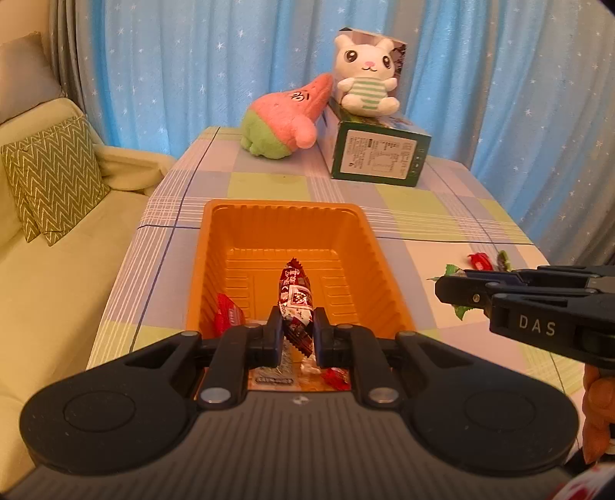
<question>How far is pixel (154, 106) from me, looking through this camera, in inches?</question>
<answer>Its depth is about 38.4 inches.</answer>
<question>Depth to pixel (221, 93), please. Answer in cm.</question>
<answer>Estimated at 86.3 centimetres.</answer>
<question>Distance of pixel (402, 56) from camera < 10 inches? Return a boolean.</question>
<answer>false</answer>
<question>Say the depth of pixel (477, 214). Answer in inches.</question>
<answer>Around 22.3 inches.</answer>
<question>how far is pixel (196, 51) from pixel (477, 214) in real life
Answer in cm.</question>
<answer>Roughly 99.4 centimetres.</answer>
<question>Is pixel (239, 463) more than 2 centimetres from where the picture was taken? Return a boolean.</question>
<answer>true</answer>
